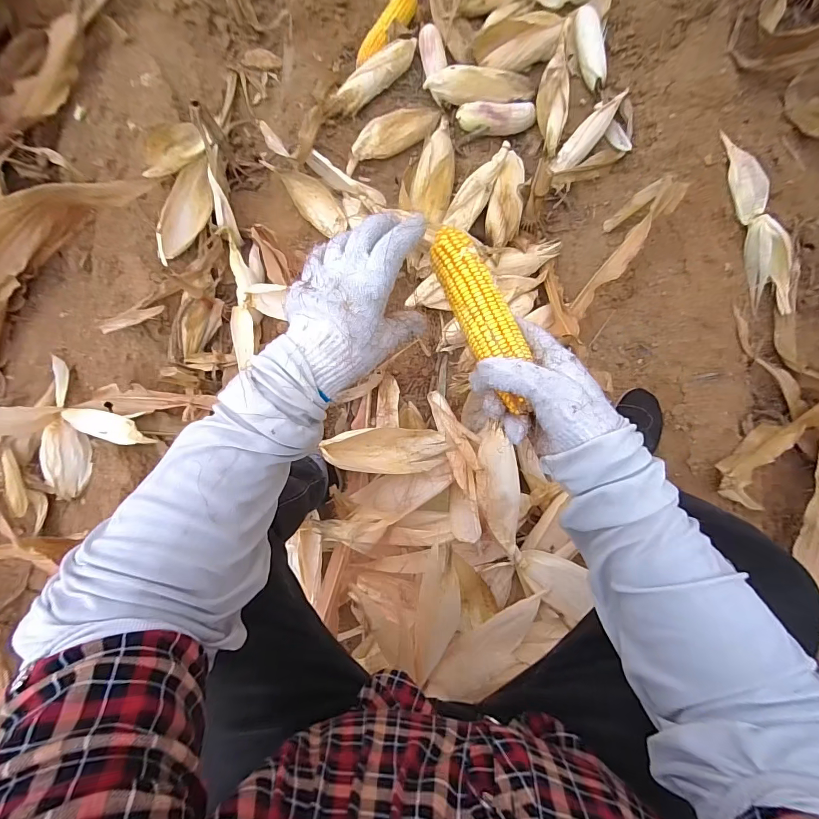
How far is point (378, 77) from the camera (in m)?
0.869
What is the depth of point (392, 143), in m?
0.840
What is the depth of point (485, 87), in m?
0.826
